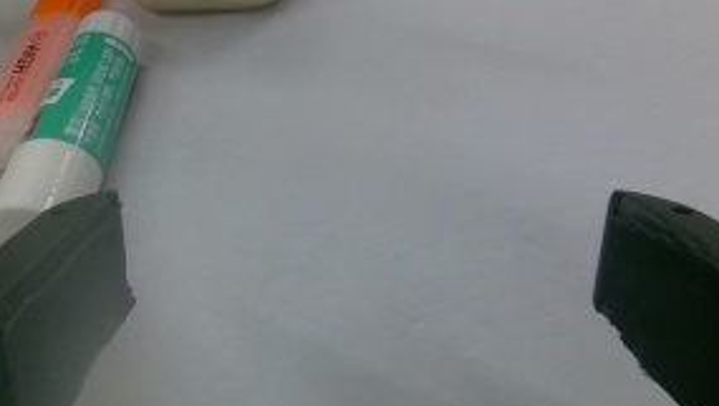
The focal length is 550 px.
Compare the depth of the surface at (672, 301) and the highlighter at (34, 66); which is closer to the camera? The surface at (672, 301) is the nearer one.
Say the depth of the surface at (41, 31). It's about 20.6 cm away.
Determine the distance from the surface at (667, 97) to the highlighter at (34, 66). About 22.4 cm, straight-line.
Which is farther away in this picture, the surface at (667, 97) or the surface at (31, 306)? Farther: the surface at (667, 97)
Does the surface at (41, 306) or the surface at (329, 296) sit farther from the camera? The surface at (329, 296) is the more distant one.
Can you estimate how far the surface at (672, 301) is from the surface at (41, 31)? About 22.7 cm, straight-line.
